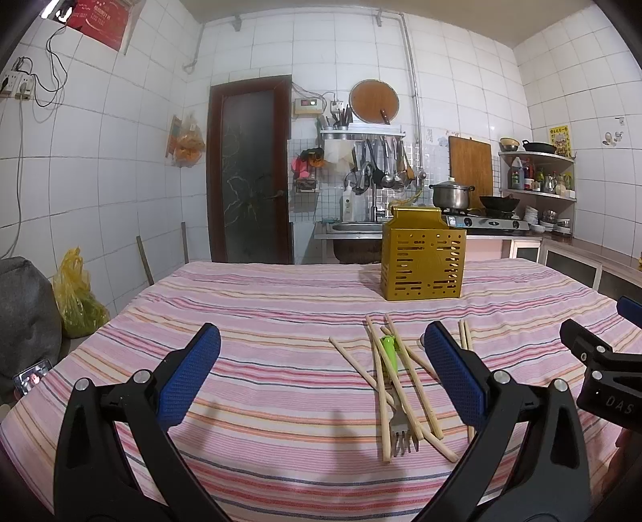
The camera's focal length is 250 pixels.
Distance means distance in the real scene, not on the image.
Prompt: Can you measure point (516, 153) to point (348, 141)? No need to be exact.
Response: 141 centimetres

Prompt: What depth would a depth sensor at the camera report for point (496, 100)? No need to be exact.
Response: 147 centimetres

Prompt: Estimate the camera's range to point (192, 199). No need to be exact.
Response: 171 centimetres

